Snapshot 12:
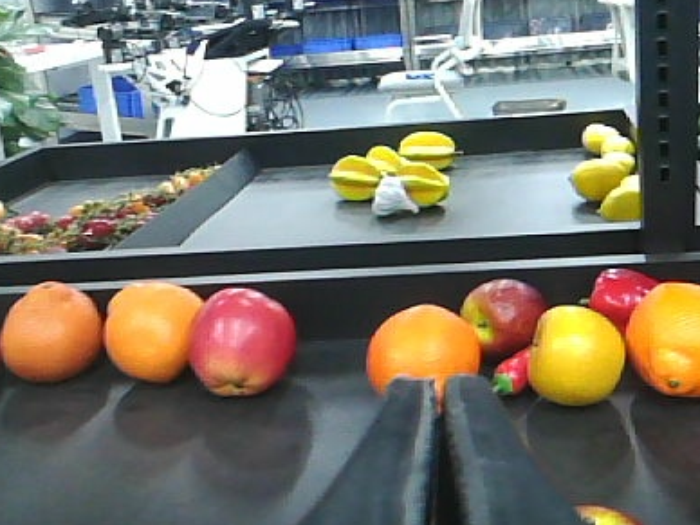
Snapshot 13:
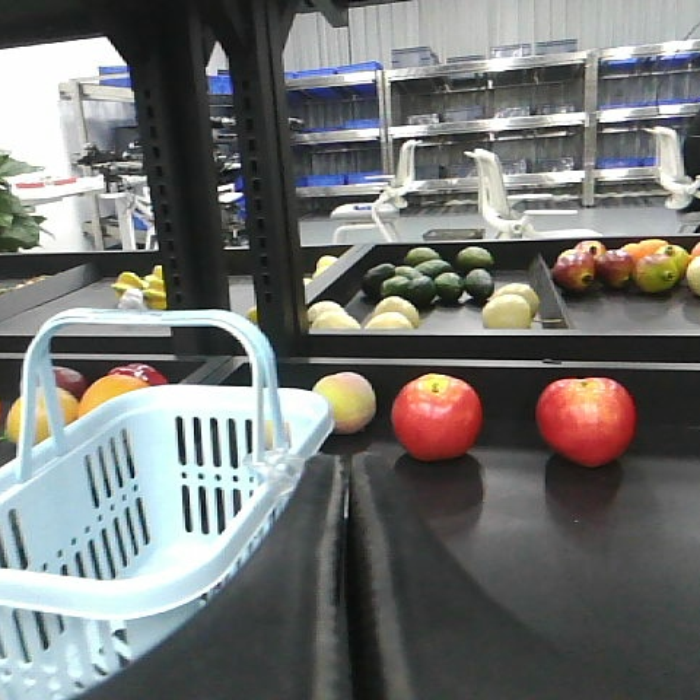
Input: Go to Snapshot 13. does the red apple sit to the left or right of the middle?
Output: right
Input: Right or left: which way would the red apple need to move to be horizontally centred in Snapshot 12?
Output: right
